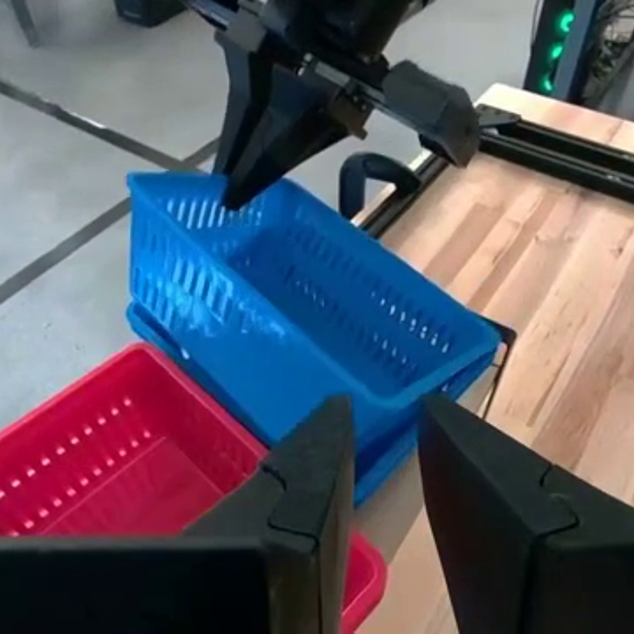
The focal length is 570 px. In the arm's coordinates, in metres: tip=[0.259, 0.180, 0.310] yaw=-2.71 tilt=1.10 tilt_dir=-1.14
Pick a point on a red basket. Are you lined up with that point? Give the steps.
Red basket: at (110, 467)
Spot straight below the gripper: below the picture
Error right in the picture ≈ -0.126 m
Error up in the picture ≈ 0.079 m
Picture right, in the arm's axes = (cos(yaw), sin(yaw)) = (cos(-2.71), sin(-2.71)) = (-0.908, -0.418)
Picture up, in the arm's axes = (-sin(yaw), cos(yaw)) = (0.418, -0.908)
Move = error right × picture right + error up × picture up = -0.126 × (-0.908, -0.418) + 0.079 × (0.418, -0.908) = (0.147, -0.019) m
New position = tip + move = (0.259, 0.180) + (0.147, -0.019) = (0.406, 0.161) m
Length of the move = √(0.147² + (-0.019)²) = 0.148 m
Lined up (within 0.02 m)? 0.148 ≥ 0.02, so no
